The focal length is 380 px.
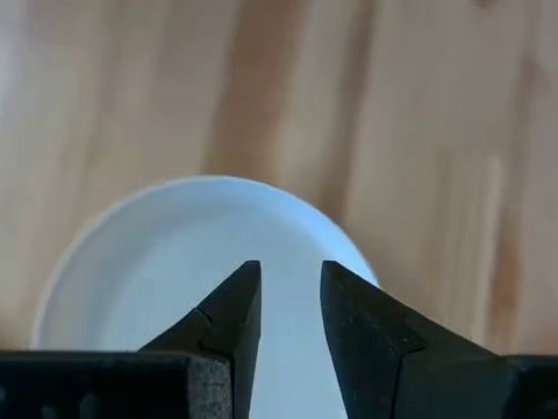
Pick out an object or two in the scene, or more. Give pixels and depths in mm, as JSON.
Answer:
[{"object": "white plate", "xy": [178, 256], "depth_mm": 215}]

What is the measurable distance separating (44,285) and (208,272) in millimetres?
97

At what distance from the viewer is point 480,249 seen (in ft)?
0.732

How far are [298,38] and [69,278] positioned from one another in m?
0.196

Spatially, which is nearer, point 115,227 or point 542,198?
point 115,227

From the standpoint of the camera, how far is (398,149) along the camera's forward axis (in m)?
0.229

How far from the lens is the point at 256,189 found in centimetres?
20.4

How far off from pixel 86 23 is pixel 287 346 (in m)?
0.234

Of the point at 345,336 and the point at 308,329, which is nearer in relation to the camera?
the point at 345,336

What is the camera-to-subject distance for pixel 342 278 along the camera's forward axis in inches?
3.66

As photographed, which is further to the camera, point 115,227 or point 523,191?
point 523,191

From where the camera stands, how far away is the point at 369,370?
7.3 centimetres

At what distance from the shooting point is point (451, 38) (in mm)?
239

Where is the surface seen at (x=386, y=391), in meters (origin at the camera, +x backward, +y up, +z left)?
(-0.066, -0.032, -0.019)

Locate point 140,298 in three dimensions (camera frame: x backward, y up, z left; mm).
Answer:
(-212, -51, 80)

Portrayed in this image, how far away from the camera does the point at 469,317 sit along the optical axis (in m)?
0.218

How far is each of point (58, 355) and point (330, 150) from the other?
20.6 centimetres

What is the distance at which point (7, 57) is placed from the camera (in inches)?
9.04
